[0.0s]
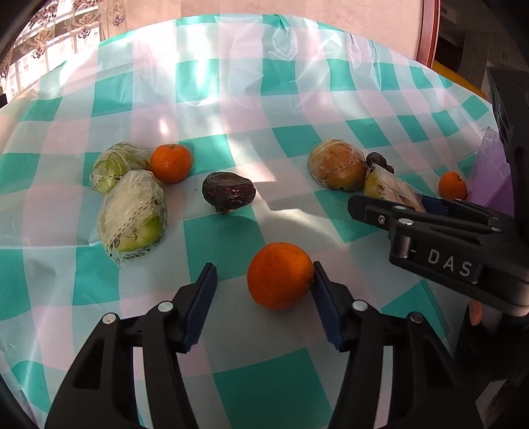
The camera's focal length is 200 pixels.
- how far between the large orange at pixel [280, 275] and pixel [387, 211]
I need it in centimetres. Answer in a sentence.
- The actual distance between the large orange at pixel [280, 275] and pixel [387, 211] is close to 7.5cm.
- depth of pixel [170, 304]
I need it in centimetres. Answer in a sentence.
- The depth at pixel [170, 304] is 7.5cm.
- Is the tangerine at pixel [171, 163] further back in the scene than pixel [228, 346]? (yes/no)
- yes
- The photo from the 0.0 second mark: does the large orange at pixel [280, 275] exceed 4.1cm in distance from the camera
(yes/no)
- yes
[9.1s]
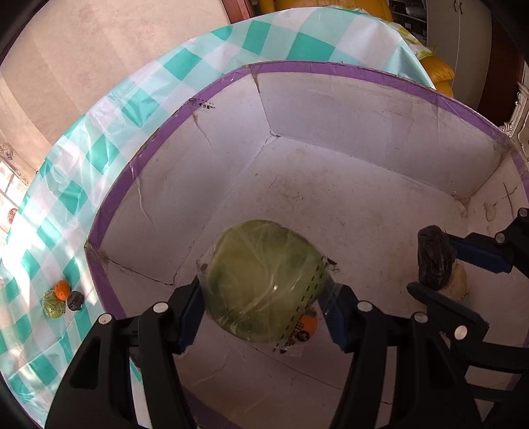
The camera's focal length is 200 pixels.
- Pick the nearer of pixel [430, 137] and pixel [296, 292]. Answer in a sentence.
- Of pixel [430, 137] and pixel [296, 292], the camera is closer to pixel [296, 292].
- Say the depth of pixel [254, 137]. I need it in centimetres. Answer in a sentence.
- Judging by eye, pixel [254, 137] is 24.7cm from the camera.
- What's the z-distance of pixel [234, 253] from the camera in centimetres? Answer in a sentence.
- From where the picture was taken, pixel [234, 253] is about 9.1cm away.
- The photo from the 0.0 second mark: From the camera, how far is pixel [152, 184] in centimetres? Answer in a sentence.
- In camera coordinates, pixel [152, 184] has a depth of 12.2cm.
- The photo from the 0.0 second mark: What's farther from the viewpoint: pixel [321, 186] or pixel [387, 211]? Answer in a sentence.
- Comparing pixel [387, 211] and pixel [321, 186], the more distant object is pixel [321, 186].
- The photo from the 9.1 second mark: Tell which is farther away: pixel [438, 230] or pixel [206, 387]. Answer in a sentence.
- Of the two, pixel [438, 230] and pixel [206, 387], the farther is pixel [206, 387].
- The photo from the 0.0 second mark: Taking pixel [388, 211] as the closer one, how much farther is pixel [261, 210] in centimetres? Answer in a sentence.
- Taking pixel [388, 211] as the reference, pixel [261, 210] is farther away by 5.8cm.
